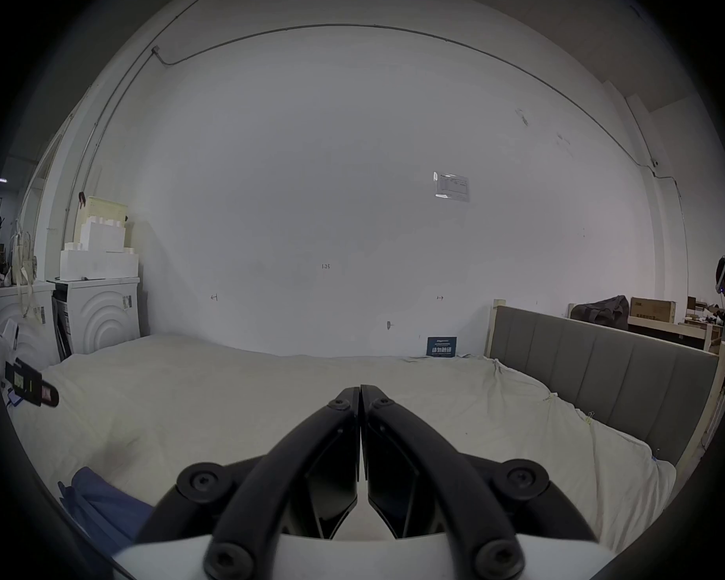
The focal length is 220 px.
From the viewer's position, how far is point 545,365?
64.1 cm

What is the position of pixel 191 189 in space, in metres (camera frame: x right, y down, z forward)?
(-1.076, -0.633, 1.043)

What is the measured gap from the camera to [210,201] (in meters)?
1.06

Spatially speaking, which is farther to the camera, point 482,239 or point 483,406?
point 482,239

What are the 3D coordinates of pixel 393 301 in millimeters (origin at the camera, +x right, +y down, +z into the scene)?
(160, 60, 1137)

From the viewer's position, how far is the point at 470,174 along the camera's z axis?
44.17 inches

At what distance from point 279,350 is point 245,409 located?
58.9 cm

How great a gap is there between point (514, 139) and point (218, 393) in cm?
218.3

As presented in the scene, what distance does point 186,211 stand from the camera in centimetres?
105.0

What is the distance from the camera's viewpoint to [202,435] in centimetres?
37.9

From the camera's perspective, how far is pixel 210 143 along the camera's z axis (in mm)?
1027

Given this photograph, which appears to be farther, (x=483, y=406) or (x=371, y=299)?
(x=371, y=299)

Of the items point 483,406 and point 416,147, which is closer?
point 483,406

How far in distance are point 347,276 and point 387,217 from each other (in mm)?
365

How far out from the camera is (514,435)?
0.43 metres

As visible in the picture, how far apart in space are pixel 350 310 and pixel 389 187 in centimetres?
67.7

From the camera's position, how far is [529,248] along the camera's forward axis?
1.17m

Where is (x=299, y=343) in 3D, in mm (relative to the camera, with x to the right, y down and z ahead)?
(-328, 281, 1120)

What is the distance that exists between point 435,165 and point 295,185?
79.0 centimetres

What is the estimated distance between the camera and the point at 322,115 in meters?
1.06

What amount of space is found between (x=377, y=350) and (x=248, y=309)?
0.72 metres
